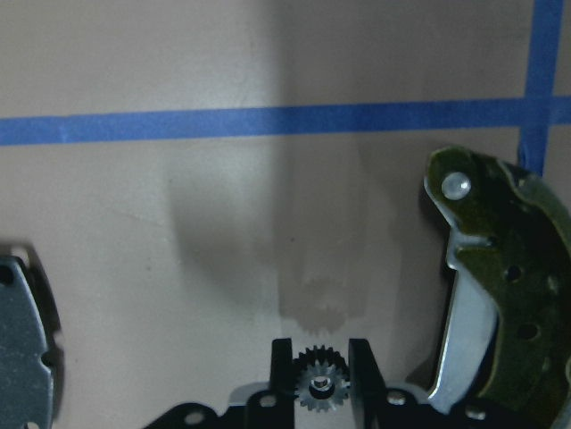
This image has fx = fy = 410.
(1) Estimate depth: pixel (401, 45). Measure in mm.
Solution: 143 mm
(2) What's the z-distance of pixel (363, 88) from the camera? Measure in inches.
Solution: 5.8 in
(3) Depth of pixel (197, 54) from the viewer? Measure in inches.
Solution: 5.6 in
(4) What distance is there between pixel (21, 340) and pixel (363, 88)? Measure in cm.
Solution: 16.8 cm
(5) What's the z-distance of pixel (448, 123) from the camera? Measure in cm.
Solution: 15.0 cm
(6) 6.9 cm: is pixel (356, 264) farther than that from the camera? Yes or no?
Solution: yes
